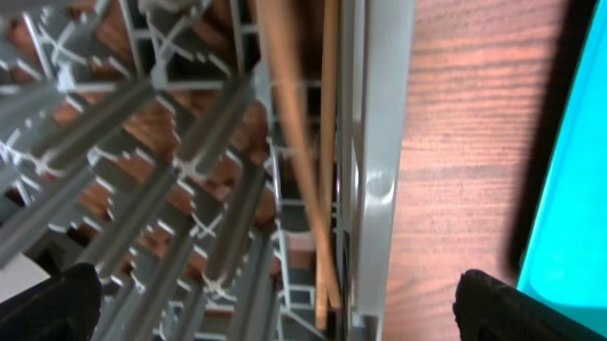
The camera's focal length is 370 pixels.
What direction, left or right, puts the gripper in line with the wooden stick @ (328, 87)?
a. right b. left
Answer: a
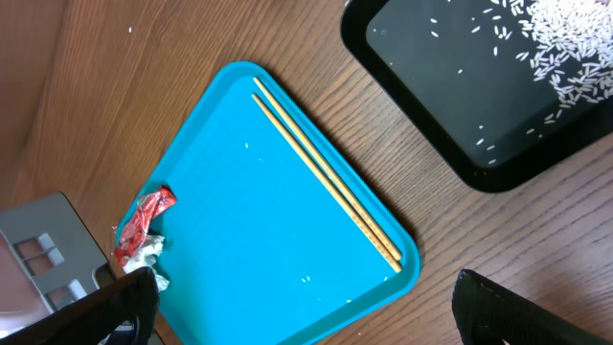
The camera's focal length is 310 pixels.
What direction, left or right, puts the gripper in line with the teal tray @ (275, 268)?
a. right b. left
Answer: b
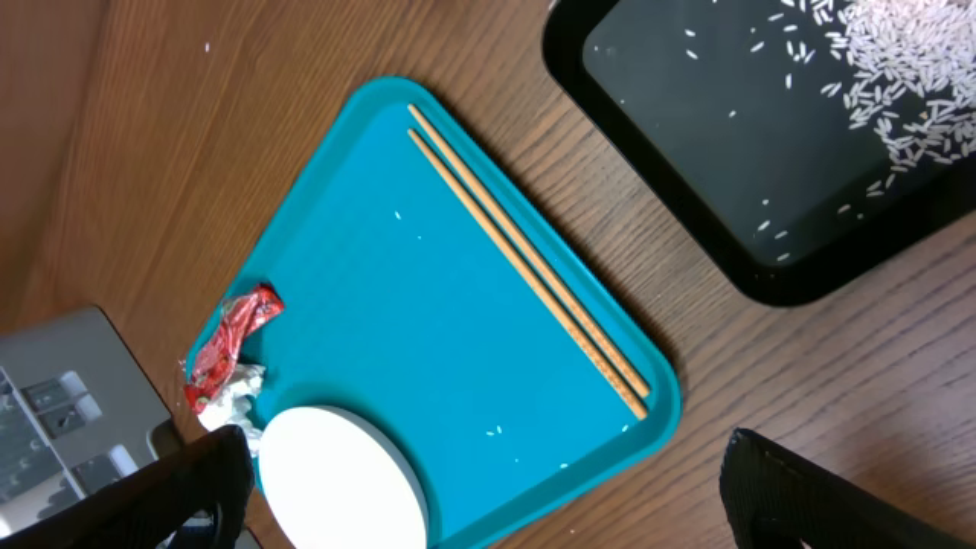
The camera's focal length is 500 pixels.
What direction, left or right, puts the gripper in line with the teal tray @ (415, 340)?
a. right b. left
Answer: b
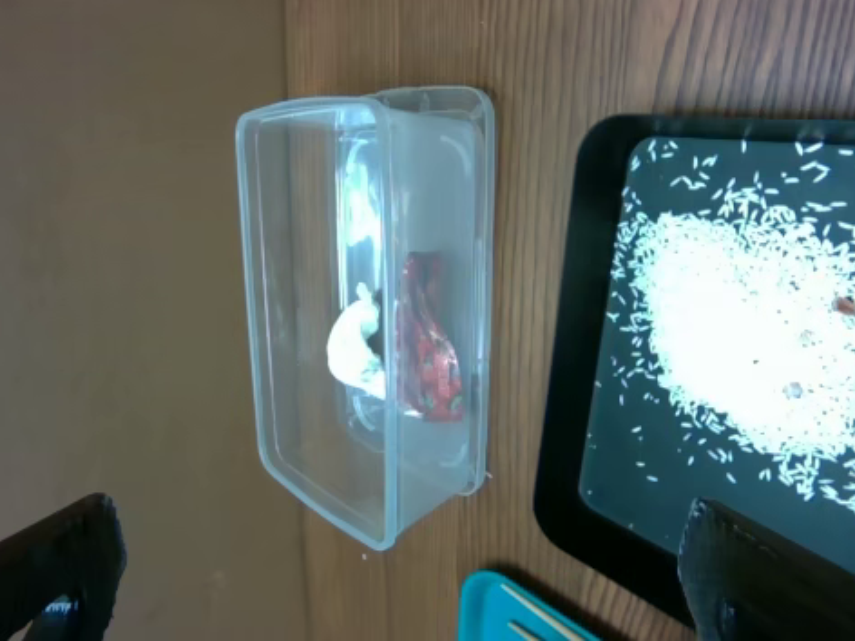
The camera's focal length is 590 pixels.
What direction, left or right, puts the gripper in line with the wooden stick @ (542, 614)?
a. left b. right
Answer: b
